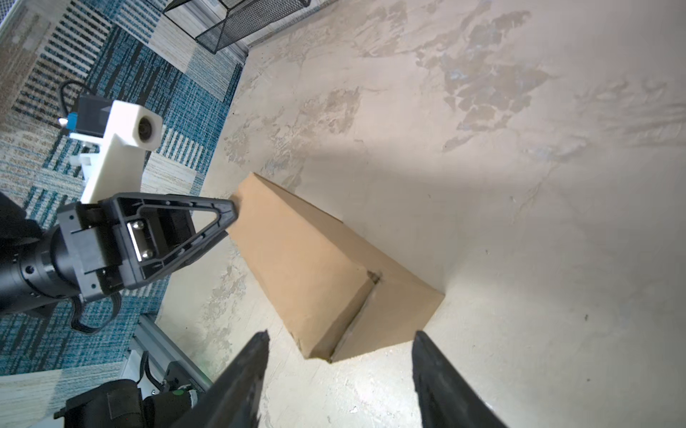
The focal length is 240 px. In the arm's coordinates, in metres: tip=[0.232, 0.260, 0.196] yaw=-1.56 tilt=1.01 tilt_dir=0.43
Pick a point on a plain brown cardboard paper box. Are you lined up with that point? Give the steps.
Plain brown cardboard paper box: pixel (353, 305)
Spot straight below the gripper: (437, 335)
Error right in the image ≈ -0.004 m
Error up in the image ≈ 0.016 m
Image right, in the arm's axes = (cos(yaw), sin(yaw)) = (cos(-1.56), sin(-1.56)) = (0.011, -1.000)
Image up, in the arm's axes = (-sin(yaw), cos(yaw)) = (1.000, 0.011)
Move = error right × image right + error up × image up = -0.004 × (0.011, -1.000) + 0.016 × (1.000, 0.011) = (0.016, 0.004) m
Goal = tip + move = (0.232, 0.260) + (0.016, 0.004) = (0.248, 0.264) m
Length of the move = √(0.016² + 0.004²) = 0.016 m
Lined up (within 0.02 m)? 0.016 < 0.02, so yes
